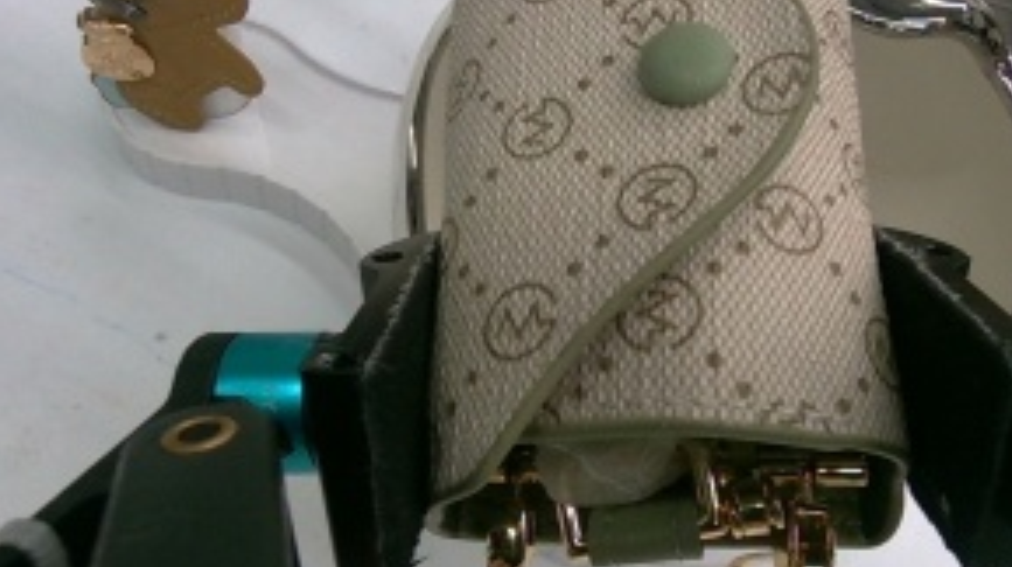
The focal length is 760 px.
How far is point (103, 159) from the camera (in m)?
0.212
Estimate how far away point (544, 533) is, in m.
0.095
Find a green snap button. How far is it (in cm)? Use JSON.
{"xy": [684, 64], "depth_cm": 9.3}
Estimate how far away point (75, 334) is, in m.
0.189
